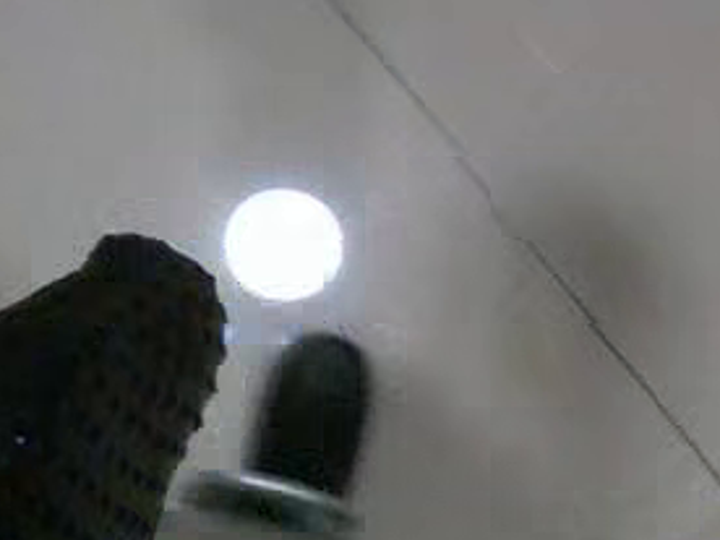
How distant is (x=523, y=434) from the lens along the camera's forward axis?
2.093 ft

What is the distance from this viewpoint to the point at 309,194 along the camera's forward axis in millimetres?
637

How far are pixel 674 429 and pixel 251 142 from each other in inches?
12.06

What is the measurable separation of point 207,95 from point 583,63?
228 millimetres

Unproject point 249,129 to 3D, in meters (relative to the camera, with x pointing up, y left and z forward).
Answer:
(0.084, 0.065, 0.638)

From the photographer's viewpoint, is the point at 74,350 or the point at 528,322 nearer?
the point at 74,350

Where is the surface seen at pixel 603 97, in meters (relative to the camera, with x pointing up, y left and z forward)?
(0.106, -0.150, 0.639)

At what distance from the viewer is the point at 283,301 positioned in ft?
2.088

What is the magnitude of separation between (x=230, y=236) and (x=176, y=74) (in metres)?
0.101

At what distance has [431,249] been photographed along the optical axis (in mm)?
638

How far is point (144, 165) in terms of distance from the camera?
2.100 ft

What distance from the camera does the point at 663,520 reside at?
63.4cm

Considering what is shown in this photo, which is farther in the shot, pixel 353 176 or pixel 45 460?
pixel 353 176

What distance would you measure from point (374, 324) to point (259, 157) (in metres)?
0.120

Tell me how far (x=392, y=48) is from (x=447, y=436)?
23.5 cm

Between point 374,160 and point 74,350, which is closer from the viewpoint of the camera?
point 74,350

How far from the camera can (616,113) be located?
0.639 meters

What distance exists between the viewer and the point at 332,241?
636mm

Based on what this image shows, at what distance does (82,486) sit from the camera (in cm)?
7.9

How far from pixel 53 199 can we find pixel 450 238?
0.232 metres

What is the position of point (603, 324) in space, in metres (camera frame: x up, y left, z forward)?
(-0.034, -0.148, 0.635)
